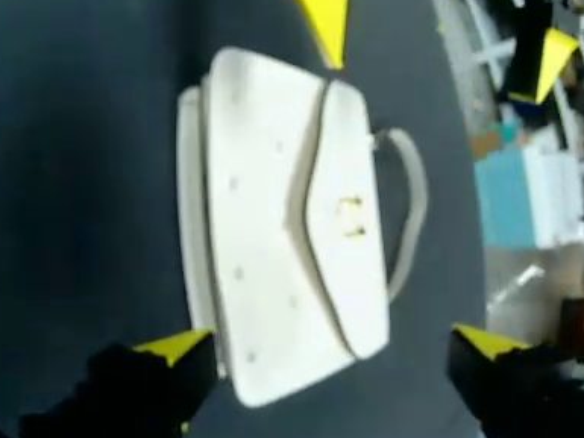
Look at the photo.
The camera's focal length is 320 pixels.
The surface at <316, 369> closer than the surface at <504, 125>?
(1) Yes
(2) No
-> 1
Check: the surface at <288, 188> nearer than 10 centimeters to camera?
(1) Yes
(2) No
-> 2
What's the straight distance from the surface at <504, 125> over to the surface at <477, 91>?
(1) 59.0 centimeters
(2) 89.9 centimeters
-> 1
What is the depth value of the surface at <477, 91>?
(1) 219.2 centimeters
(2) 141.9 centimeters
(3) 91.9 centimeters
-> 1
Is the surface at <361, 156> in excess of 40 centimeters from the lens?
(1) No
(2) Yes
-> 1
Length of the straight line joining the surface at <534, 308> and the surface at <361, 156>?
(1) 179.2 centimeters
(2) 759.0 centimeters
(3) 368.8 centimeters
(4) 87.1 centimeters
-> 3
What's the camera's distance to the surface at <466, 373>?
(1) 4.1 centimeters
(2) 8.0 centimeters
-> 2
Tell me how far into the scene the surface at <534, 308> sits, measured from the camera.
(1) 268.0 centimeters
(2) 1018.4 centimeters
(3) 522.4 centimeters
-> 1
